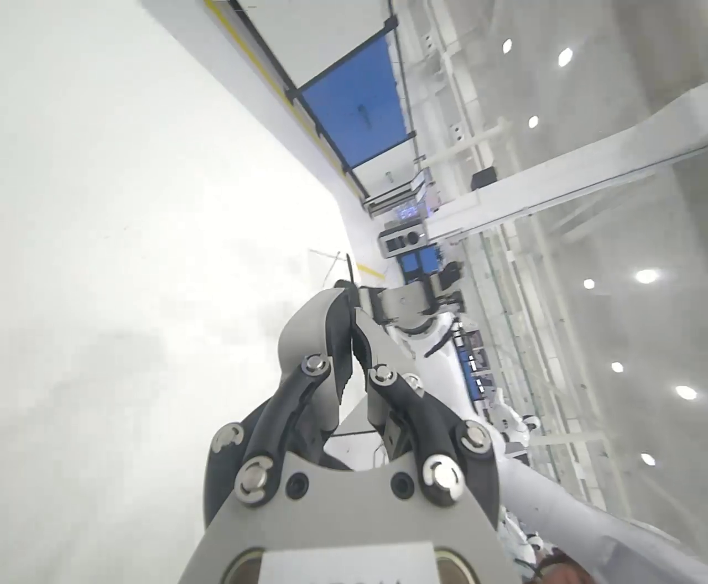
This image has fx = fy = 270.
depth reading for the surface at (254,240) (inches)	14.3
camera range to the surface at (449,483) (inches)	2.3
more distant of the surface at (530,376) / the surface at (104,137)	surface at (530,376)
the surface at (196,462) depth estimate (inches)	8.2
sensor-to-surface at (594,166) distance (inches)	117.4
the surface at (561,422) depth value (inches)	184.8
